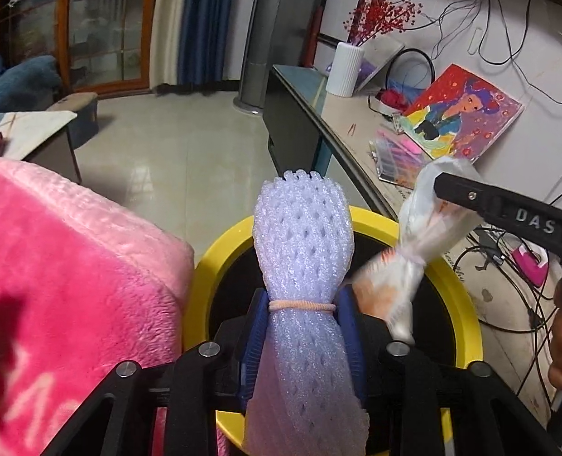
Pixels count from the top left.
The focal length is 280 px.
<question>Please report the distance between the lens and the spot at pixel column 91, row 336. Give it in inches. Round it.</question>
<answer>5 in</answer>
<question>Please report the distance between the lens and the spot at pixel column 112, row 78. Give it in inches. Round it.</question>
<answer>70 in</answer>
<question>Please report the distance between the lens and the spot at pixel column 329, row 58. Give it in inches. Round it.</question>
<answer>56 in</answer>
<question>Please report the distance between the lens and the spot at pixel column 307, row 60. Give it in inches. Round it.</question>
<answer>63 in</answer>
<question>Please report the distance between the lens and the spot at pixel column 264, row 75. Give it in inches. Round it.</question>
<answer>61 in</answer>
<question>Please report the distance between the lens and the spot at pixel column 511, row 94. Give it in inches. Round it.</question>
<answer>19 in</answer>
